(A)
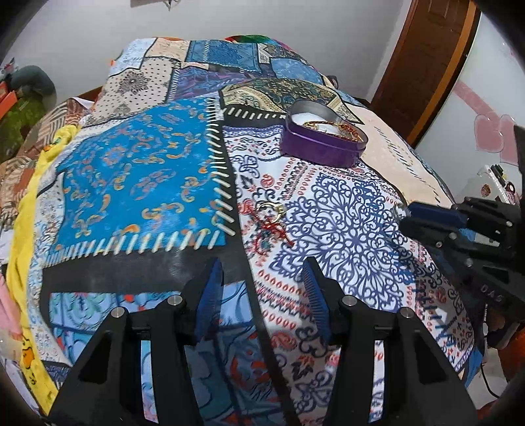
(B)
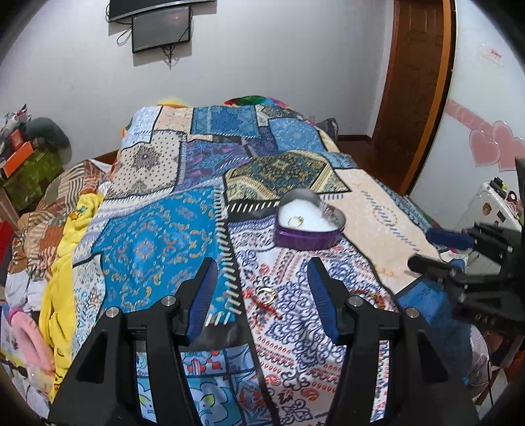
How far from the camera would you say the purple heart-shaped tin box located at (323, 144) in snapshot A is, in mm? ~181 millimeters
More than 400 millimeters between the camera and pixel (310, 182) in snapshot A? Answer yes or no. no
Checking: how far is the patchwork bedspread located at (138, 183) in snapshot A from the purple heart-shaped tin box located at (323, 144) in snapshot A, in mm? ~171 millimeters
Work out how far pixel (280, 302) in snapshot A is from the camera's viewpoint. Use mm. ~124 millimeters
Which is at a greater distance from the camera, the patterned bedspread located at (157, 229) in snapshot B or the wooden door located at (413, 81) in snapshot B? the wooden door
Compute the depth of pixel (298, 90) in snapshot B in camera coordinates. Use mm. ~1470 millimeters
